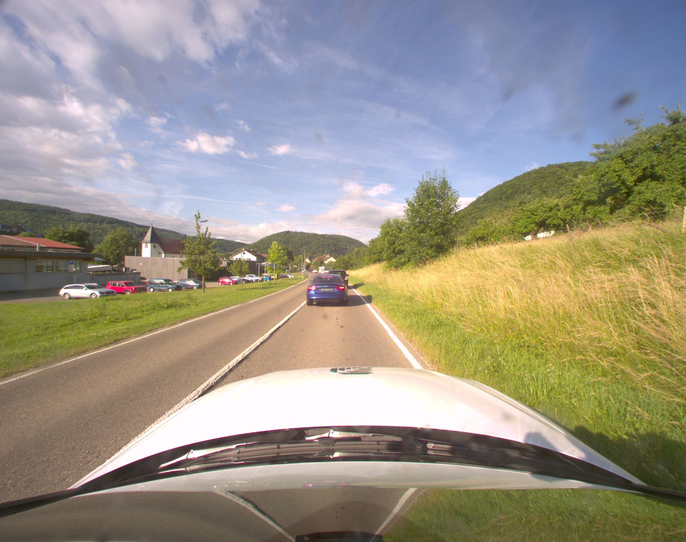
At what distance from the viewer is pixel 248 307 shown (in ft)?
35.4

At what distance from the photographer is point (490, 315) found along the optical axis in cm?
537

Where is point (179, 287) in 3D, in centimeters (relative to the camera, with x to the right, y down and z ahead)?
(-2272, 244, 3468)

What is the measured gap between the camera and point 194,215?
21.9 metres

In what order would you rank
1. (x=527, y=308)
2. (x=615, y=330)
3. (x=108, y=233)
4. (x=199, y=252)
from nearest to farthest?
(x=615, y=330), (x=527, y=308), (x=199, y=252), (x=108, y=233)

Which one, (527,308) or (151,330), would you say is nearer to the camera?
(527,308)

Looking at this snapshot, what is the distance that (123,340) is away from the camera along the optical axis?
5.82 metres

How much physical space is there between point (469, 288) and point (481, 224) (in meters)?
39.2

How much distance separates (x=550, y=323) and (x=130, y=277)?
58797 millimetres

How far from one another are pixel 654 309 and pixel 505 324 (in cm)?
236

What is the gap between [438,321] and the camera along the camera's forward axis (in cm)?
628

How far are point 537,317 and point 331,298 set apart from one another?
22.8 ft

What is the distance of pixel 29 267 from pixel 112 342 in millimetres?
42590

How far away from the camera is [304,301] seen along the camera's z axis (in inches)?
508

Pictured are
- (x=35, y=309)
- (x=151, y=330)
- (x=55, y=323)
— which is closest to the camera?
(x=151, y=330)

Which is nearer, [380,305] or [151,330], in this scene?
[151,330]

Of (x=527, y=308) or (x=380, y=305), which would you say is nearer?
(x=527, y=308)

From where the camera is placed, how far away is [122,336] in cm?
614

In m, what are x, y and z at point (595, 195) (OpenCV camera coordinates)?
(16.10, -4.70, 16.65)

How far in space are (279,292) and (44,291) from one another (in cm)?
3496

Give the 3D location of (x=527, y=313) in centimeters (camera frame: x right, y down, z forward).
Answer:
(333, 81, 475)

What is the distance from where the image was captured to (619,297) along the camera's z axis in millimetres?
4578

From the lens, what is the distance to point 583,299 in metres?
4.28
